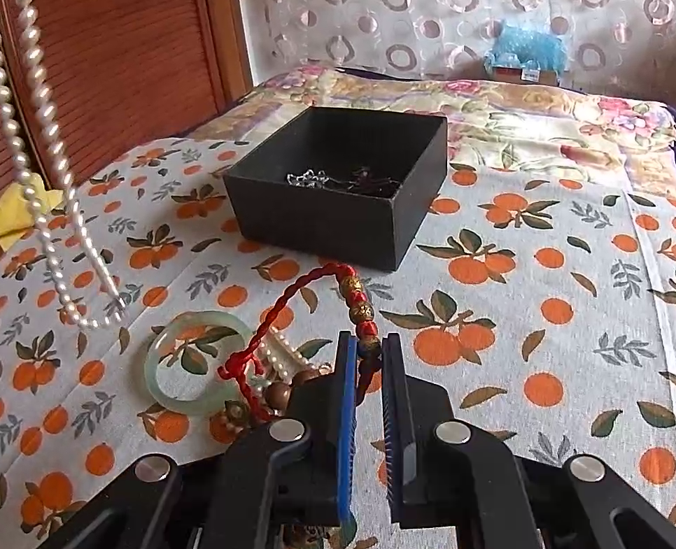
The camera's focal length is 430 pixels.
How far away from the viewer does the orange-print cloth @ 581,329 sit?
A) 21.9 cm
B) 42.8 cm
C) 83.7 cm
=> A
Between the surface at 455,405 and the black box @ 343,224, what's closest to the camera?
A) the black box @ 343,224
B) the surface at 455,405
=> B
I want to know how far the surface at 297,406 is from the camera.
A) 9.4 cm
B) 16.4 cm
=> A
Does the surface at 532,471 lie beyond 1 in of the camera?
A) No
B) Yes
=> B
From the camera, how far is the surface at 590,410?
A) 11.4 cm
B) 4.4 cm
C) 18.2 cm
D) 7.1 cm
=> C
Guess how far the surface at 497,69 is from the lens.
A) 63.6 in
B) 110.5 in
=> A
